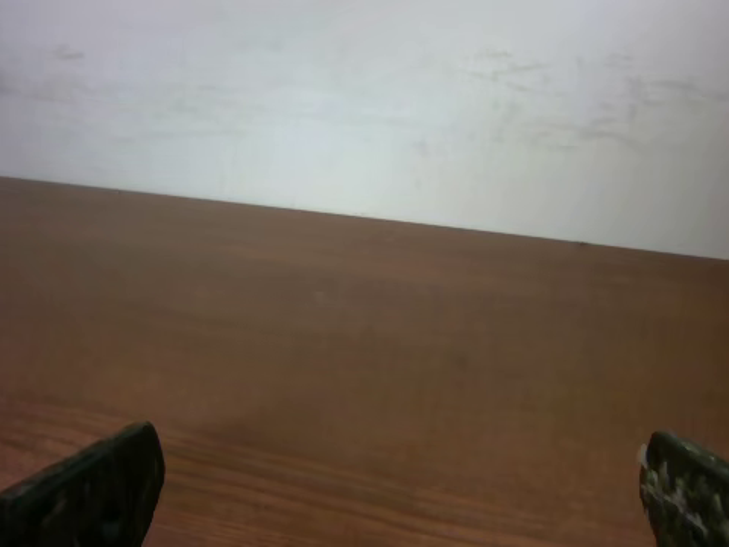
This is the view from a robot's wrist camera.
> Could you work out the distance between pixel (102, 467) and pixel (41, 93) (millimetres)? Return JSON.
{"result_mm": 754}
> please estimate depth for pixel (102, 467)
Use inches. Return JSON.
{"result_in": 3.1}
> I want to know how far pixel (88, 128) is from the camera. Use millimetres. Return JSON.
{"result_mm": 683}
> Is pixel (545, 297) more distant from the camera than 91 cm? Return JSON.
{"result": false}
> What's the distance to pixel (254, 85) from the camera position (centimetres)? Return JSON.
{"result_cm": 60.3}
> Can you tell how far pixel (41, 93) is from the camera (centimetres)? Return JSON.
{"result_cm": 67.5}
